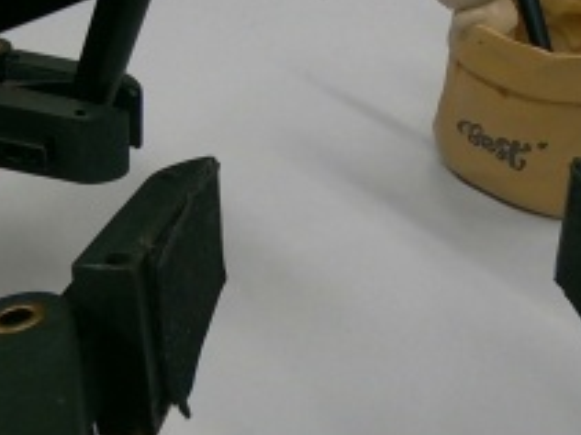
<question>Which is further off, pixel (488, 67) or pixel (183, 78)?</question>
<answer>pixel (183, 78)</answer>
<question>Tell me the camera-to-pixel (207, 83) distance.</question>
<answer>approx. 0.358 meters</answer>
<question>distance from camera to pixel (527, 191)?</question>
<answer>approx. 0.228 meters</answer>
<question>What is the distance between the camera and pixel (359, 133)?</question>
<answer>approx. 0.299 meters</answer>
